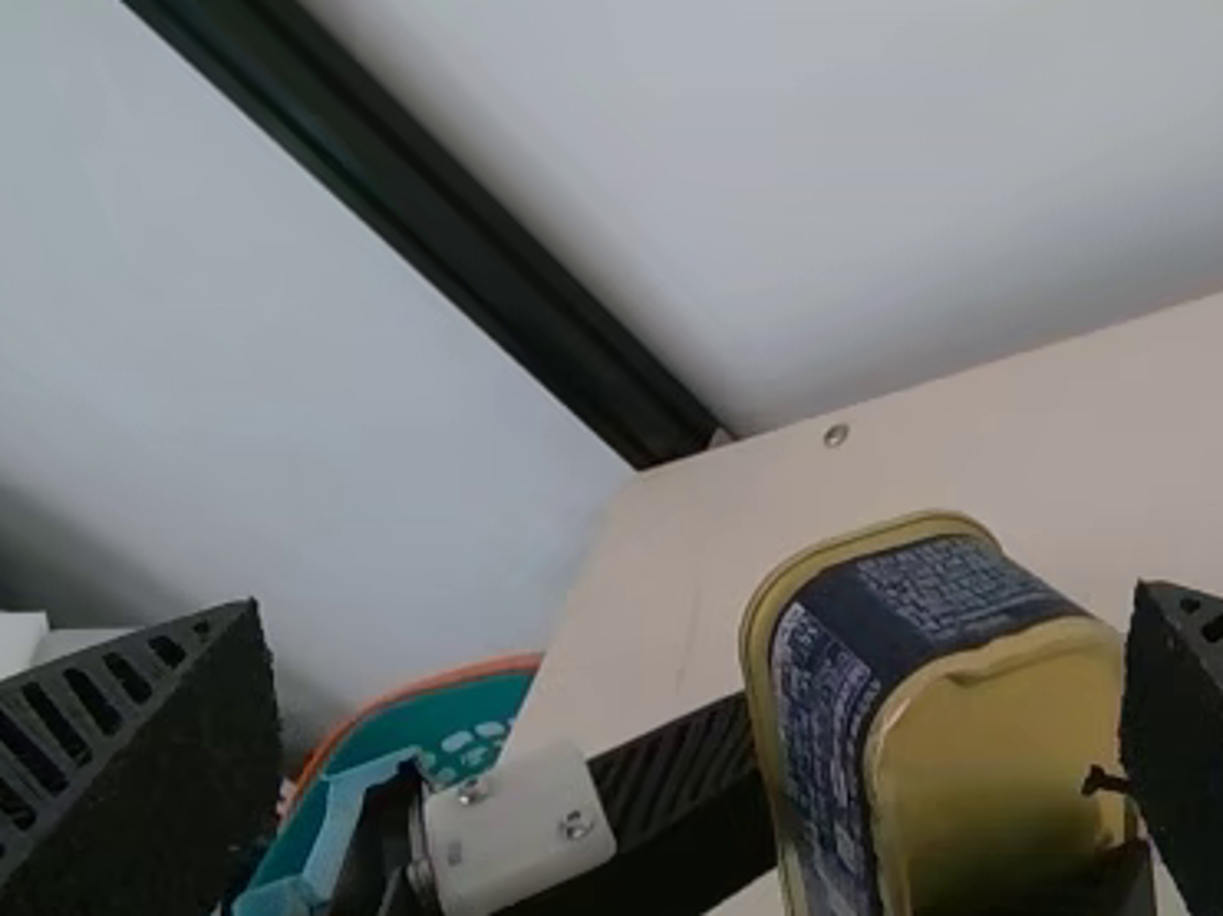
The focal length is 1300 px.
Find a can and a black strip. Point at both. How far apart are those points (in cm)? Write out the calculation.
Can: pixel (934, 700), depth ≈ 19.7 cm
Black strip: pixel (225, 14), depth ≈ 56.7 cm
Offset in the image plane ≈ 39.2 cm
Depth offset = 56.7 - 19.7 = 37.0 cm
Total distance = √(offset in the image plane² + depth offset²) = √(39.2² + 37.0²) = 53.9 cm
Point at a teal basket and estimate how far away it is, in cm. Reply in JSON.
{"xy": [459, 723], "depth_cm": 81.9}
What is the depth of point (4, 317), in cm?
89.6
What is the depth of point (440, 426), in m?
0.848
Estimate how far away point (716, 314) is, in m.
0.685
